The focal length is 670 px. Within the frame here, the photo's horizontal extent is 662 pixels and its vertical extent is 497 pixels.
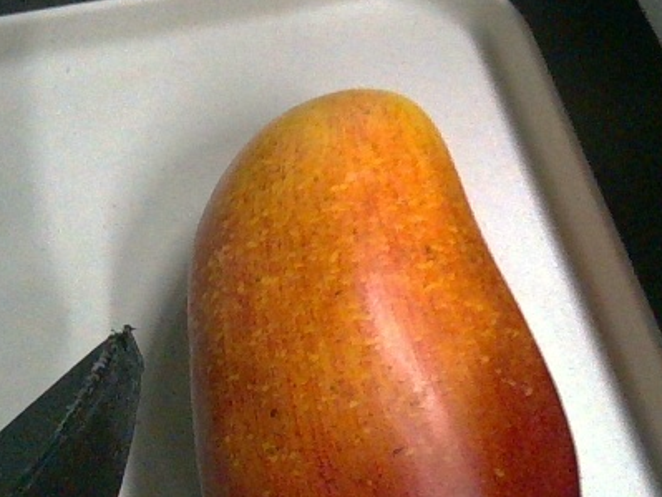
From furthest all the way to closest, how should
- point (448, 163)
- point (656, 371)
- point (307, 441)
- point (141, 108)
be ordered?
point (141, 108), point (656, 371), point (448, 163), point (307, 441)

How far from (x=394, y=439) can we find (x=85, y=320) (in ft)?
0.298

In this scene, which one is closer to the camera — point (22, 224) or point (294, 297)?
point (294, 297)

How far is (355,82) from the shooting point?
171 millimetres

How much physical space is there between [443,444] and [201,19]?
132 mm

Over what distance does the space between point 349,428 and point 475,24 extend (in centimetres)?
12.6

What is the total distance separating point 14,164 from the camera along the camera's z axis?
0.539 ft

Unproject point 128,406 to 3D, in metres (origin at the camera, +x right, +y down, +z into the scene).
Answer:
(-0.030, 0.023, 0.100)

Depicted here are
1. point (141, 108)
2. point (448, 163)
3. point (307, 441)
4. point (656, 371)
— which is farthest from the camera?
point (141, 108)

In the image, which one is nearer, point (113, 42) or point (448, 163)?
point (448, 163)

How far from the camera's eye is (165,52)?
0.574ft

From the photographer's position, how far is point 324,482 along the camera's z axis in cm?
8.9

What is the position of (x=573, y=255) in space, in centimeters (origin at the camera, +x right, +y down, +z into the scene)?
(5.7, 0.2, 15.7)

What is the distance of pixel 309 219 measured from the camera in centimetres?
10.4

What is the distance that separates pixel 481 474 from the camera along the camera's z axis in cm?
9.0

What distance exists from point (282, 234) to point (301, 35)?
0.300ft

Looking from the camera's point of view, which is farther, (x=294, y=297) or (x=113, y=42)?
(x=113, y=42)

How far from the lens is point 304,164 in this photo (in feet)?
0.360

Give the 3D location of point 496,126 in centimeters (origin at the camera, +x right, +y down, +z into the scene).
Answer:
(4.2, -3.1, 16.8)

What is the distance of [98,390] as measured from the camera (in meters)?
0.089

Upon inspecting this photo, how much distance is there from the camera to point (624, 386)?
0.147 metres
